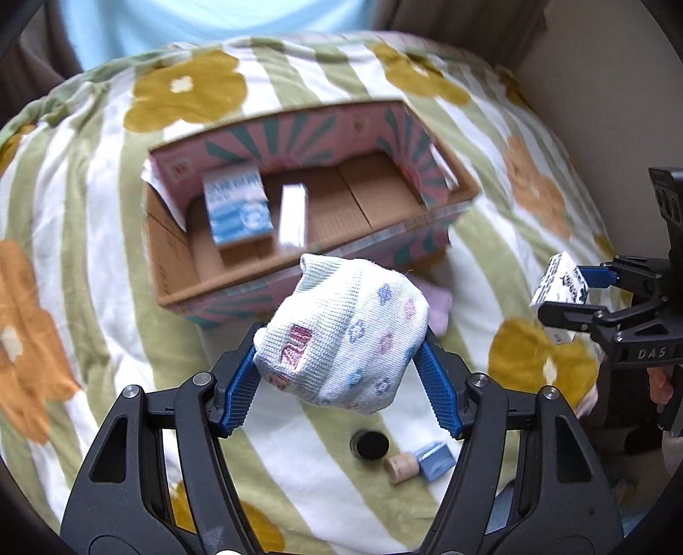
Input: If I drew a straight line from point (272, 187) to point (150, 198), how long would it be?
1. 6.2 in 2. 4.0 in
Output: 1. 6.2 in
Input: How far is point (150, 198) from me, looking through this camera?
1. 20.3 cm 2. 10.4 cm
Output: 1. 20.3 cm
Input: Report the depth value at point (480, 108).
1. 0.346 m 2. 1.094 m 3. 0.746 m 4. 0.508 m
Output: 4. 0.508 m
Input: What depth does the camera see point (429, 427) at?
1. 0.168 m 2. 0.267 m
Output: 2. 0.267 m
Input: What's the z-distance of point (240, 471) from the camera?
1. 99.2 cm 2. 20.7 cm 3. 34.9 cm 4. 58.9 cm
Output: 2. 20.7 cm
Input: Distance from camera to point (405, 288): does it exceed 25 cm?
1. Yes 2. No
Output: 2. No
